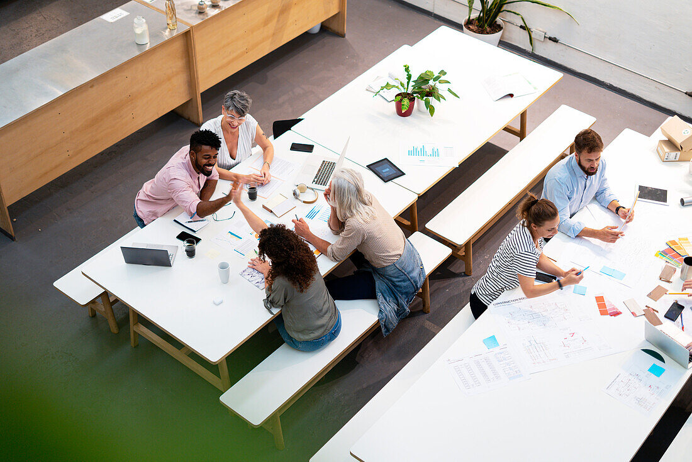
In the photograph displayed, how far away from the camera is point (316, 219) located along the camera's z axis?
3.82 m

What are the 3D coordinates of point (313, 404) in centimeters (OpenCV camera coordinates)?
(-19, 102, 372)

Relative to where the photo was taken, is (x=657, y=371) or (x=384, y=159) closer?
(x=657, y=371)

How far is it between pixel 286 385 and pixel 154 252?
1008mm

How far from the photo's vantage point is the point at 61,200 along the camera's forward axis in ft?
16.0

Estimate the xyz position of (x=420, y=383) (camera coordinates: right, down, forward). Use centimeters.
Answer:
(36, 73, 304)

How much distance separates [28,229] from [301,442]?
2.62 m

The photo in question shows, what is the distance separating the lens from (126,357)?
391cm

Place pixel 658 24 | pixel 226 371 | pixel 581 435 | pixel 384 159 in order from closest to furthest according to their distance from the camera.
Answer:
1. pixel 581 435
2. pixel 226 371
3. pixel 384 159
4. pixel 658 24

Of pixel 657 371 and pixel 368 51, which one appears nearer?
pixel 657 371

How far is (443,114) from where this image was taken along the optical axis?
15.2 feet

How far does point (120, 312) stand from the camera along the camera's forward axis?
412cm

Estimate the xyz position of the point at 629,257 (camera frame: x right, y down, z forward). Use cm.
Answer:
(162, 15, 361)

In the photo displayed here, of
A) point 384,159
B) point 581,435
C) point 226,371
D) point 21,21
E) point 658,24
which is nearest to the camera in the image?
point 581,435

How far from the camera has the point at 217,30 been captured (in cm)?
540

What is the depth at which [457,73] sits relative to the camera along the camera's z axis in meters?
4.96

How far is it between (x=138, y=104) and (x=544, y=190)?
3.21 m

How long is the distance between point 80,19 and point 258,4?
7.49ft

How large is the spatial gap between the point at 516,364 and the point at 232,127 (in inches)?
90.7

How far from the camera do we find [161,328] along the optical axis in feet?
10.6

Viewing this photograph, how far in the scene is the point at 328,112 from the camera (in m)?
4.60

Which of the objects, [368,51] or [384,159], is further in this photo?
[368,51]

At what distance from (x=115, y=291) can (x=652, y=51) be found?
197 inches
